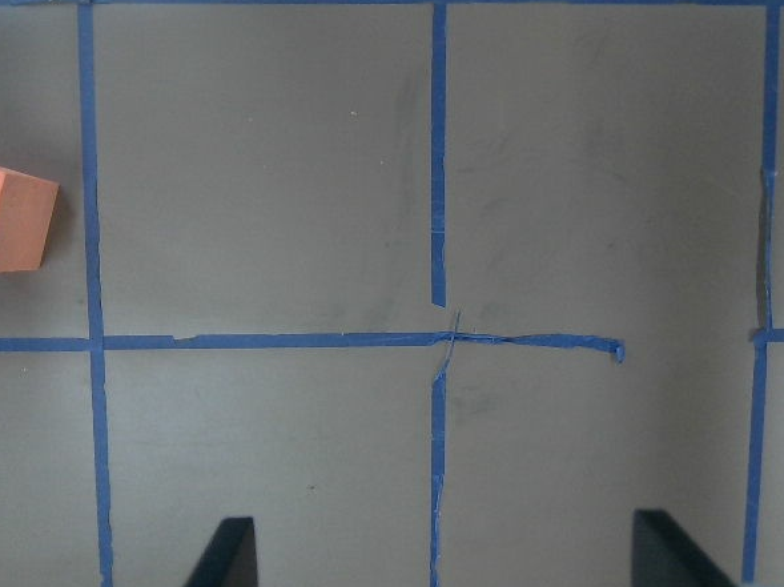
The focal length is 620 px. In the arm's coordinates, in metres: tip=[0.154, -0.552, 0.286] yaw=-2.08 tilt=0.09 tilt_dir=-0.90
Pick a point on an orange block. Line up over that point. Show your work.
Orange block: at (8, 202)
Going straight down, the gripper lands at: (401, 378)
Offset right in the picture ≈ -0.244 m
Offset up in the picture ≈ 0.124 m
Picture right, in the arm's axes = (cos(yaw), sin(yaw)) = (cos(-2.08), sin(-2.08)) = (-0.487, -0.873)
Picture up, in the arm's axes = (-sin(yaw), cos(yaw)) = (0.873, -0.487)
Move = offset right × picture right + offset up × picture up = -0.244 × (-0.487, -0.873) + 0.124 × (0.873, -0.487) = (0.227, 0.153) m
New position = tip + move = (0.154, -0.552) + (0.227, 0.153) = (0.381, -0.399) m
Length of the move = √(0.227² + 0.153²) = 0.274 m
Already lined up (within 0.02 m)? 0.274 ≥ 0.02, so no
